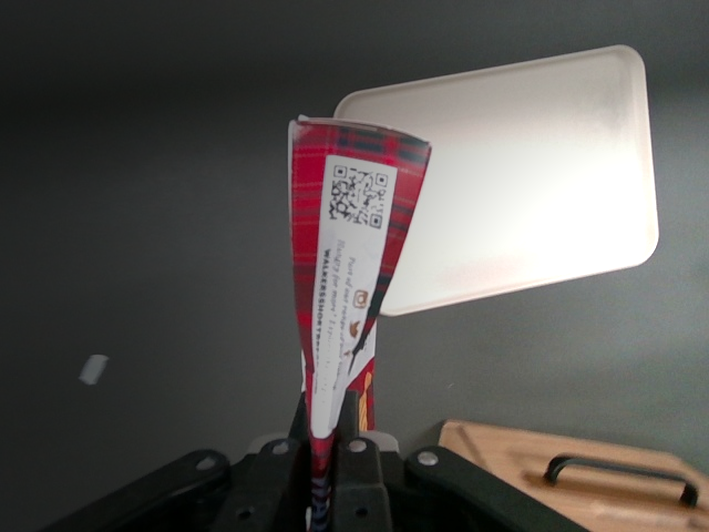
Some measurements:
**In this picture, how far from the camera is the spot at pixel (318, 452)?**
0.120 m

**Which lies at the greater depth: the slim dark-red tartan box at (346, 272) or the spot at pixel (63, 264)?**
the spot at pixel (63, 264)

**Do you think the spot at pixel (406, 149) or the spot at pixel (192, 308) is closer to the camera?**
the spot at pixel (406, 149)

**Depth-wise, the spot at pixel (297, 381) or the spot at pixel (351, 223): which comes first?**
the spot at pixel (351, 223)

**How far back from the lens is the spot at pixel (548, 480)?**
0.461 m

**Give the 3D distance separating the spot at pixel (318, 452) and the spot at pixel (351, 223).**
0.065 m

